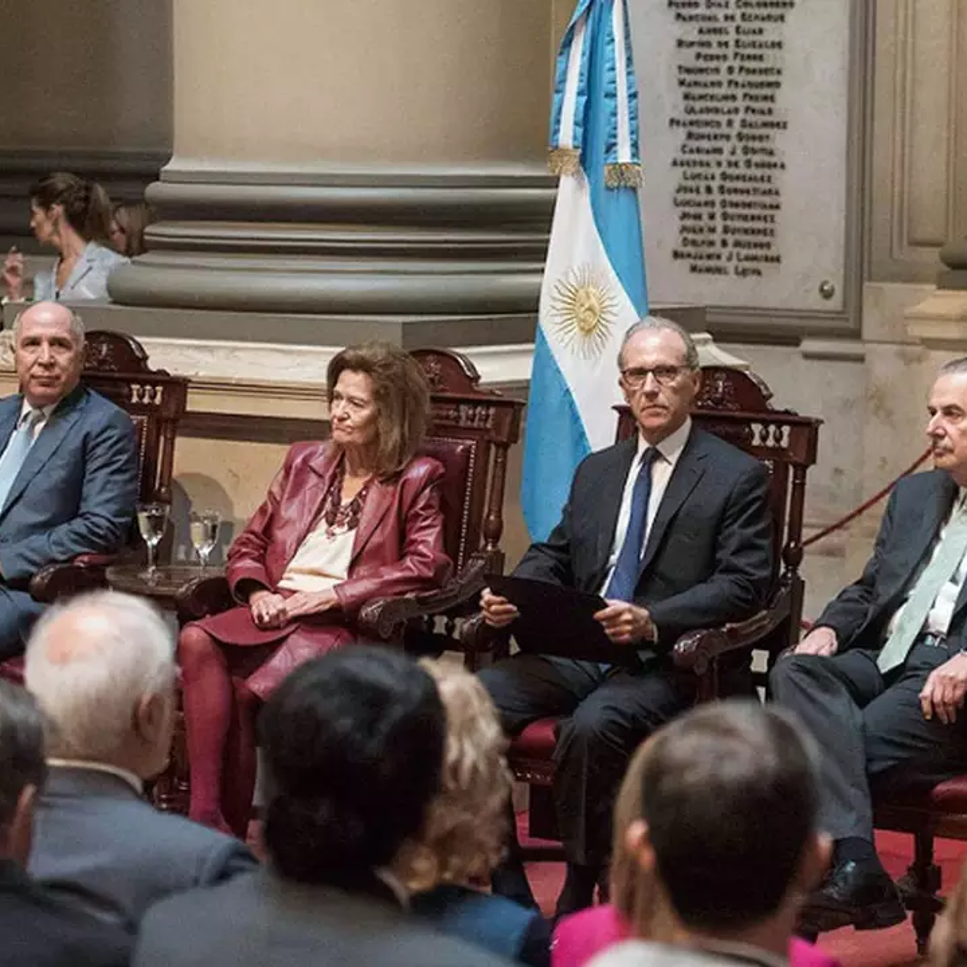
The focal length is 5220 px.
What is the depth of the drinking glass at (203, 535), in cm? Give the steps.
Edges: (205, 511), (205, 566)
Real span ≈ 13.0 cm
Apparent span = 566 − 511 = 55 px
Distance from the camera = focal length × real span ÷ apparent span = 5220 × 13.0 ÷ 55 = 1233.8 cm
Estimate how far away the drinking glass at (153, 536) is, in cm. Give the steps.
Edges: (159, 502), (148, 579)
Real span ≈ 18.5 cm
Apparent span = √((159 − 148)² + (579 − 502)²) = 78 px
Distance from the camera = focal length × real span ÷ apparent span = 5220 × 18.5 ÷ 78 = 1238.1 cm
